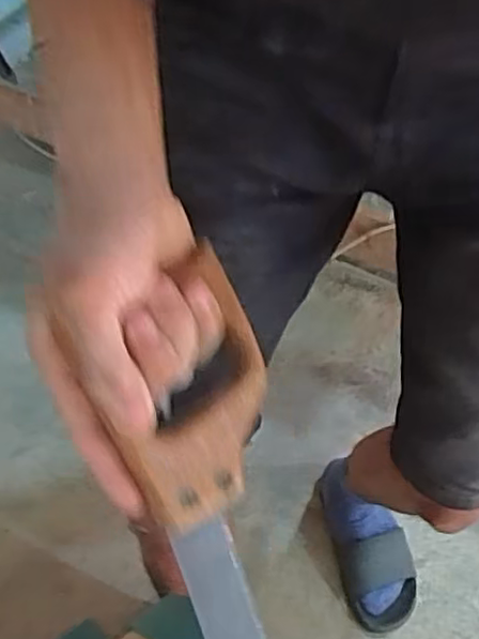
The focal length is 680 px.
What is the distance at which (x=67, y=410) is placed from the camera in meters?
0.33

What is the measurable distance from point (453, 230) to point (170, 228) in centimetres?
22.5

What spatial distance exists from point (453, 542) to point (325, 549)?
208mm

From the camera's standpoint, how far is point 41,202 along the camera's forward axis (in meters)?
1.61

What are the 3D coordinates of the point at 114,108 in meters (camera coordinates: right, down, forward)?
(-0.057, -0.090, 0.346)

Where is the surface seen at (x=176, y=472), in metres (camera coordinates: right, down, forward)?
(-0.030, 0.075, 0.320)

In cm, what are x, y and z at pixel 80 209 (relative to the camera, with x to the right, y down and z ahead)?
(-6.9, -4.4, 32.0)

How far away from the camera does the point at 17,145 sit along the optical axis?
1.71 metres

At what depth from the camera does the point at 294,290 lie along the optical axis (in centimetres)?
52.5

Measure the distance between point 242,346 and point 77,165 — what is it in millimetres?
111

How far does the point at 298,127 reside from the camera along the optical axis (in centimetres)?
47.1

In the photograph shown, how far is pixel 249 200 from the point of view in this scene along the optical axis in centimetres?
49.1

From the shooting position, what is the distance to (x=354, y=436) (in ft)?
3.78

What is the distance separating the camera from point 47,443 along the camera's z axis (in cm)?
119.2

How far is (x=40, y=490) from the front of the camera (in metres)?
1.13
